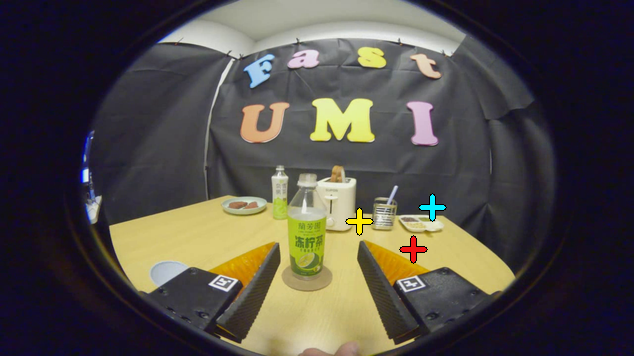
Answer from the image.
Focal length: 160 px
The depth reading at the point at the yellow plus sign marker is 52.8 centimeters.
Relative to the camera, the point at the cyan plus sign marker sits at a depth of 64.5 centimeters.
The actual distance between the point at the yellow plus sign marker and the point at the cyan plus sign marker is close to 44.0 centimeters.
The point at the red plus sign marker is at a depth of 30.4 centimeters.
